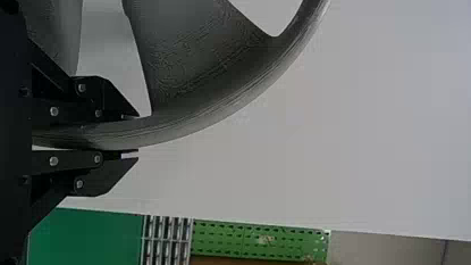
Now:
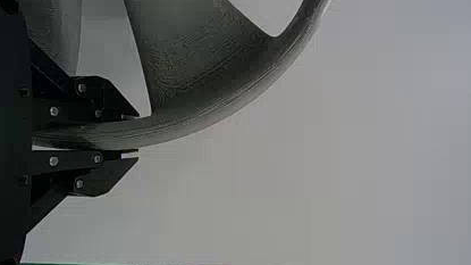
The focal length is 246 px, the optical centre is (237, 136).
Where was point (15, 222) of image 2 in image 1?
on the gripper
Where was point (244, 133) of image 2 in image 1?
[229, 123]
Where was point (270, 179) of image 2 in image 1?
[247, 156]
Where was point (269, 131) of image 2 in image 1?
[247, 122]
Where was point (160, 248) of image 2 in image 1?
[169, 202]
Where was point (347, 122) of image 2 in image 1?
[305, 116]
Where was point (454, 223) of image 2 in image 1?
[384, 192]
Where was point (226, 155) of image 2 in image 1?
[216, 138]
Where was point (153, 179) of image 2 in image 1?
[165, 154]
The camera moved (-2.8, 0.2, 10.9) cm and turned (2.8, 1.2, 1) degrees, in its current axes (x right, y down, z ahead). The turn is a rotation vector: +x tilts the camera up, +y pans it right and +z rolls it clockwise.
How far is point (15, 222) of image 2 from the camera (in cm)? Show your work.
In image 1: it moves with the camera, so can't triangulate
Depth by eye ≈ 7.2 cm
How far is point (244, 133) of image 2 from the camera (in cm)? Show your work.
In image 1: (229, 123)
Lens distortion: small
Without the rotation = (229, 123) rotated by (-2.8, -1.2, -1) degrees = (224, 135)
Parallax in x = 224 - 244 = -20 px
Pixels from centre = 224 - 237 = -13 px
Depth = (focal length × move right - pixels from centre × move ahead) / parallax = (246 × (-2.8) - (-13) × 10.9) / (-20) = (-688.8 - (-141.7)) / (-20) = -547.1 / (-20) = 27.4 cm
